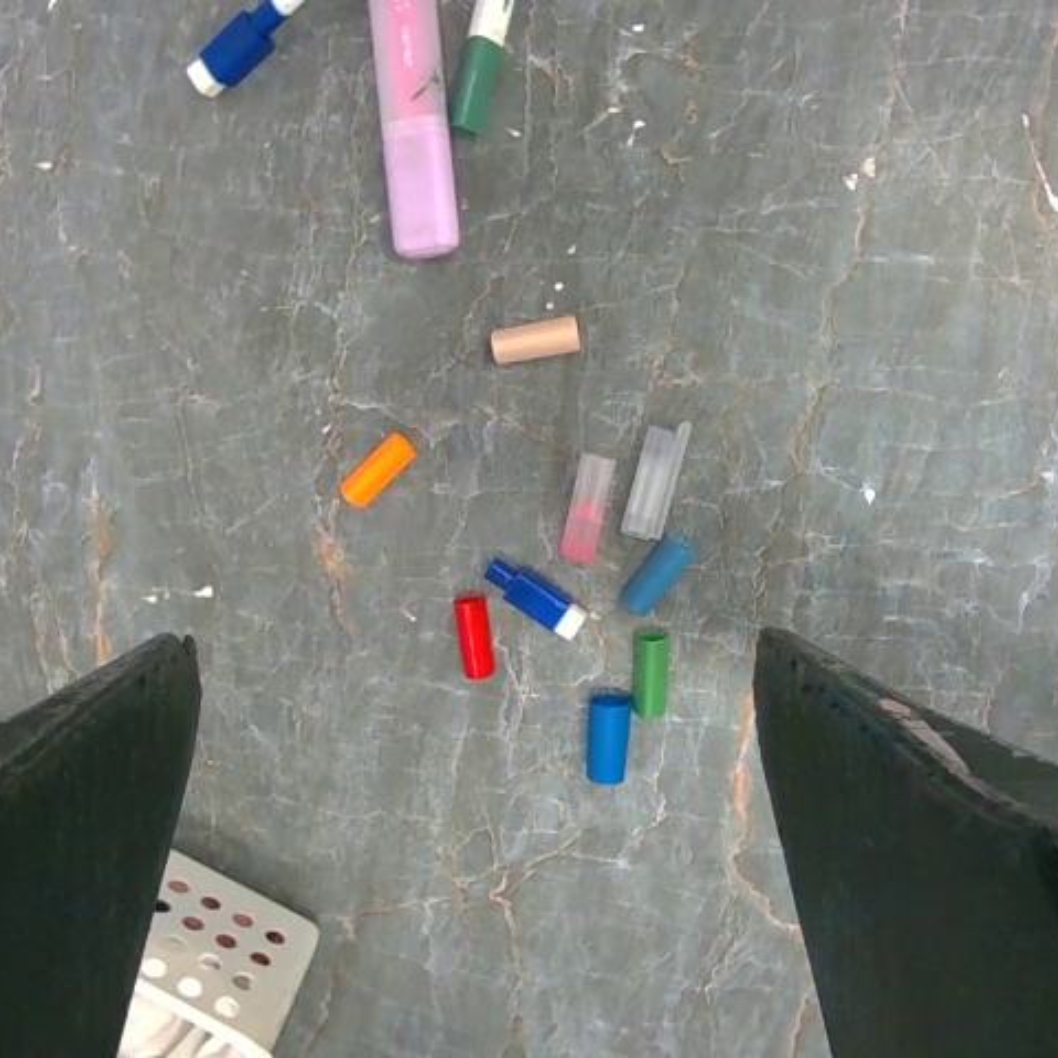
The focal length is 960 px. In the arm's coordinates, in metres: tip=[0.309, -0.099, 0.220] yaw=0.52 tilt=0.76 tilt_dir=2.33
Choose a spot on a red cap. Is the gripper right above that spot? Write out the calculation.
Red cap: pixel (472, 607)
Going straight down, the gripper lands at: (602, 503)
Error right in the image ≈ -0.048 m
Error up in the image ≈ -0.040 m
Image right, in the arm's axes = (cos(yaw), sin(yaw)) = (cos(0.52), sin(0.52)) = (0.868, 0.497)
Image up, in the arm's axes = (-sin(yaw), cos(yaw)) = (-0.497, 0.868)
Move = error right * image right + error up * image up = -0.048 * (0.868, 0.497) + (-0.040) * (-0.497, 0.868) = (-0.022, -0.059) m
New position = tip + move = (0.309, -0.099) + (-0.022, -0.059) = (0.287, -0.158) m
Distance to move = sqrt((-0.022)^2 + (-0.059)^2) = 0.063 m
Lined up (within 0.02 m)? 0.063 >= 0.02, so no
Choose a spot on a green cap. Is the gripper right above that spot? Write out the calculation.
Green cap: pixel (653, 640)
Going straight down, the gripper lands at: (602, 503)
Error right in the image ≈ 0.019 m
Error up in the image ≈ -0.050 m
Image right, in the arm's axes = (cos(yaw), sin(yaw)) = (cos(0.52), sin(0.52)) = (0.868, 0.497)
Image up, in the arm's axes = (-sin(yaw), cos(yaw)) = (-0.497, 0.868)
Move = error right * image right + error up * image up = 0.019 * (0.868, 0.497) + (-0.050) * (-0.497, 0.868) = (0.041, -0.034) m
New position = tip + move = (0.309, -0.099) + (0.041, -0.034) = (0.350, -0.133) m
Distance to move = sqrt(0.041^2 + (-0.034)^2) = 0.053 m
Lined up (within 0.02 m)? 0.053 >= 0.02, so no
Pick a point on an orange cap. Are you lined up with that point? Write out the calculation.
Orange cap: pixel (395, 452)
Going straight down, the gripper lands at: (602, 503)
Error right in the image ≈ -0.077 m
Error up in the image ≈ 0.018 m
Image right, in the arm's axes = (cos(yaw), sin(yaw)) = (cos(0.52), sin(0.52)) = (0.868, 0.497)
Image up, in the arm's axes = (-sin(yaw), cos(yaw)) = (-0.497, 0.868)
Move = error right * image right + error up * image up = -0.077 * (0.868, 0.497) + 0.018 * (-0.497, 0.868) = (-0.076, -0.023) m
New position = tip + move = (0.309, -0.099) + (-0.076, -0.023) = (0.233, -0.122) m
Distance to move = sqrt((-0.076)^2 + (-0.023)^2) = 0.079 m
Lined up (within 0.02 m)? 0.079 >= 0.02, so no
